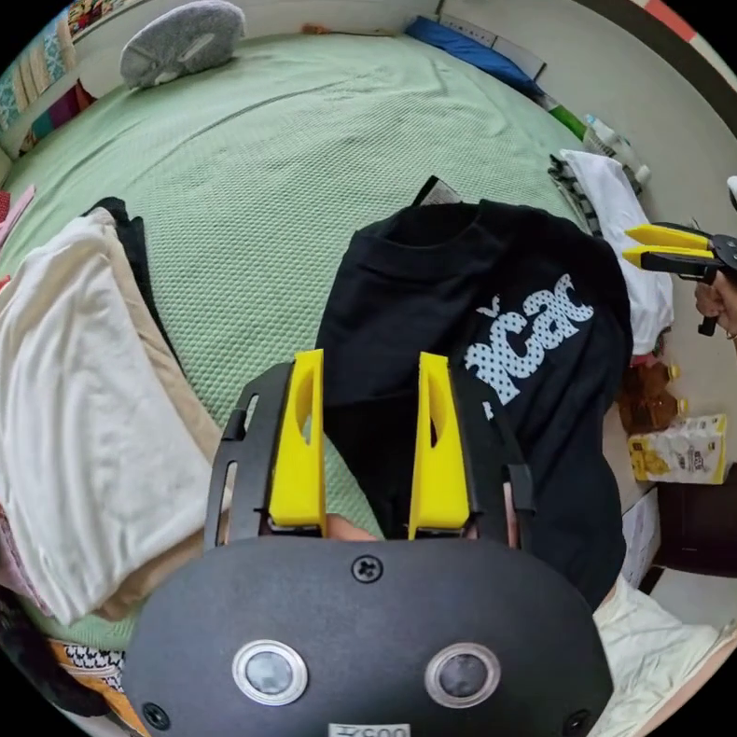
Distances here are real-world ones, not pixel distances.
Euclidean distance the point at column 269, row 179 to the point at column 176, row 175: 16.3 centimetres
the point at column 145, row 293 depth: 23.4 centimetres
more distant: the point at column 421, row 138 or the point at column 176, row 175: The point at column 421, row 138
